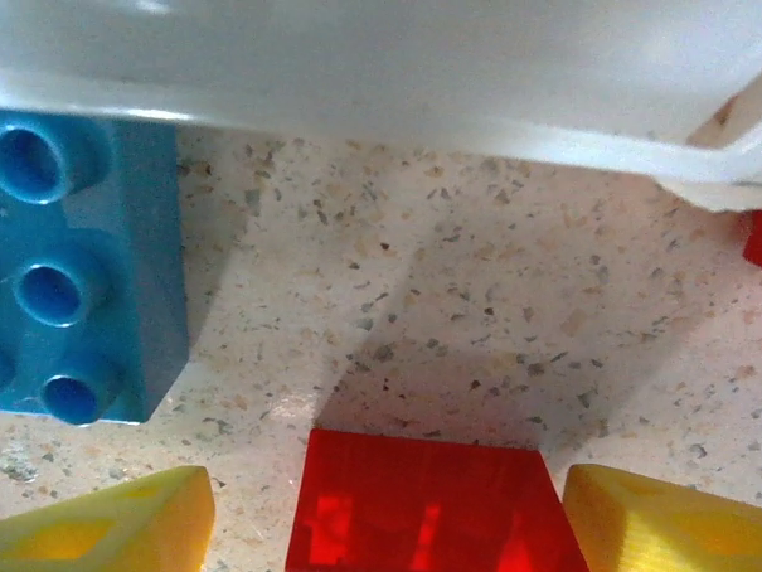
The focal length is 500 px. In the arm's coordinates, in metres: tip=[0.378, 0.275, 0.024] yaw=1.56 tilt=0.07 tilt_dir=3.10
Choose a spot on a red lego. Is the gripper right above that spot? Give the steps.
Red lego: pixel (428, 504)
Spot straight below the gripper: (387, 490)
Error right in the picture ≈ 0.007 m
Error up in the picture ≈ 0.002 m
Picture right, in the arm's axes = (cos(yaw), sin(yaw)) = (cos(1.56), sin(1.56)) = (0.011, 1.000)
Picture up, in the arm's axes = (-sin(yaw), cos(yaw)) = (-1.000, 0.011)
Move = error right × picture right + error up × picture up = 0.007 × (0.011, 1.000) + 0.002 × (-1.000, 0.011) = (-0.002, 0.007) m
New position = tip + move = (0.378, 0.275) + (-0.002, 0.007) = (0.376, 0.282) m
Distance to move = √((-0.002)² + 0.007²) = 0.007 m
Lined up (within 0.02 m)? 0.007 < 0.02, so yes
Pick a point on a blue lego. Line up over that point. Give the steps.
Blue lego: pixel (69, 252)
Spot straight below the gripper: (387, 490)
Error right in the picture ≈ -0.040 m
Error up in the picture ≈ 0.051 m
Picture right, in the arm's axes = (cos(yaw), sin(yaw)) = (cos(1.56), sin(1.56)) = (0.011, 1.000)
Picture up, in the arm's axes = (-sin(yaw), cos(yaw)) = (-1.000, 0.011)
Move = error right × picture right + error up × picture up = -0.040 × (0.011, 1.000) + 0.051 × (-1.000, 0.011) = (-0.051, -0.039) m
New position = tip + move = (0.378, 0.275) + (-0.051, -0.039) = (0.327, 0.236) m
Distance to move = √((-0.051)² + (-0.039)²) = 0.064 m
Lined up already (within 0.02 m)? 0.064 ≥ 0.02, so no
